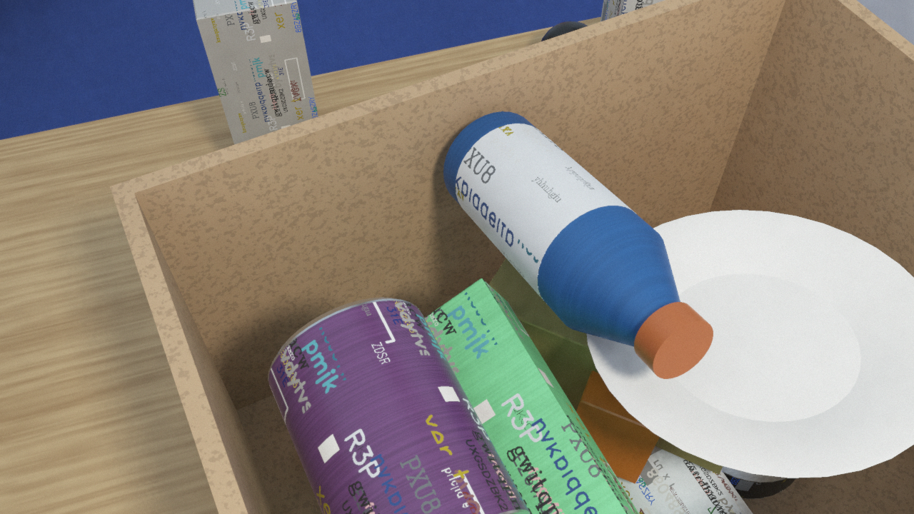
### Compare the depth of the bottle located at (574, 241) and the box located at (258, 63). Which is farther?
The box

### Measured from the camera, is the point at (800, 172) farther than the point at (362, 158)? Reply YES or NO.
YES

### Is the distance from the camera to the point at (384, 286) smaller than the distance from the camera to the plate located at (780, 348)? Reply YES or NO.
NO

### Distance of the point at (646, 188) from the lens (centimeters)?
59.0 centimeters

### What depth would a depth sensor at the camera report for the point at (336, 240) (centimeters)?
47.6 centimeters

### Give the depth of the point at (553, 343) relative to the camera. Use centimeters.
43.6 centimeters

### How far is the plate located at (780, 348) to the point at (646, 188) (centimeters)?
21.4 centimeters

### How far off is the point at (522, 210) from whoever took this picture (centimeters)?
39.3 centimeters

